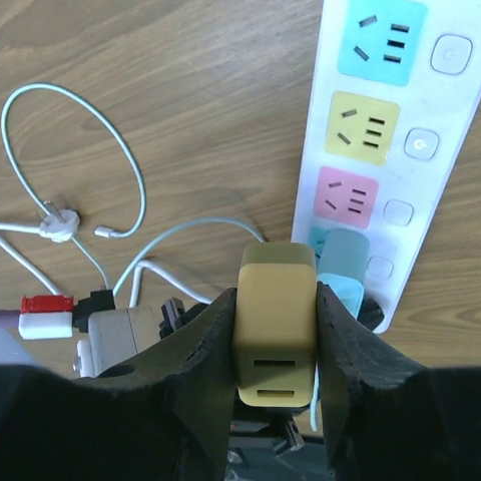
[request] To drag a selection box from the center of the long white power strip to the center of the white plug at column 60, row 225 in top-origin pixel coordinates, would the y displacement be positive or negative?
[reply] Positive
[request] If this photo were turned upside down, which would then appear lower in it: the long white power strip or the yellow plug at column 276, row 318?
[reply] The long white power strip
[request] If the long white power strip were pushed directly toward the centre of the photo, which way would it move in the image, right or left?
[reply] Left
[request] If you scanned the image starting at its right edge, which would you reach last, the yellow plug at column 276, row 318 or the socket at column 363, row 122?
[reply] The yellow plug
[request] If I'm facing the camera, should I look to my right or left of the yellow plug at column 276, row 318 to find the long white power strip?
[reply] Left
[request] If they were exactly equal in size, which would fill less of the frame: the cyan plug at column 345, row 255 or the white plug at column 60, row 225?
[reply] The white plug
